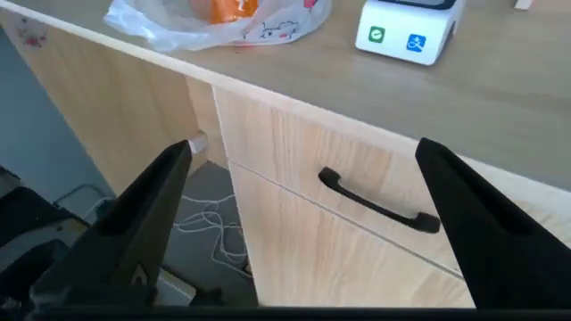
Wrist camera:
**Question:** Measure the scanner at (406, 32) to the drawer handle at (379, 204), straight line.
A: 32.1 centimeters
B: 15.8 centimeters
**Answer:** B

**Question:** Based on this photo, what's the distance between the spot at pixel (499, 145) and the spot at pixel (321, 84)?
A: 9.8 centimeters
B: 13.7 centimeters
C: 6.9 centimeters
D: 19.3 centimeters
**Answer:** B

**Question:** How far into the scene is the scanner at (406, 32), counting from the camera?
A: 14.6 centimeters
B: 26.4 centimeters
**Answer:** B

